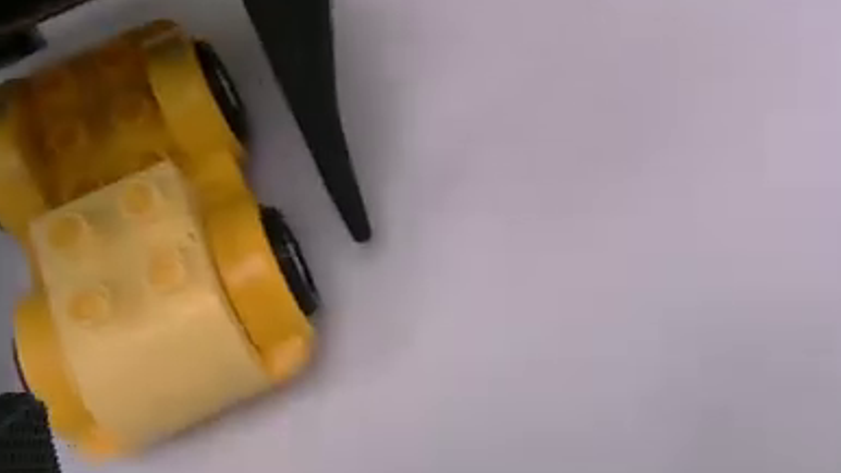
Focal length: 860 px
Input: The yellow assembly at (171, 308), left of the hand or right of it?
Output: left
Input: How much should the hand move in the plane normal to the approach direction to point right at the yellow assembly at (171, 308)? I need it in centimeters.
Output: 5.7 cm to the left; 3.3 cm down
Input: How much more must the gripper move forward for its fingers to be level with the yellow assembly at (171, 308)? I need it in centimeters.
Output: 6.4 cm
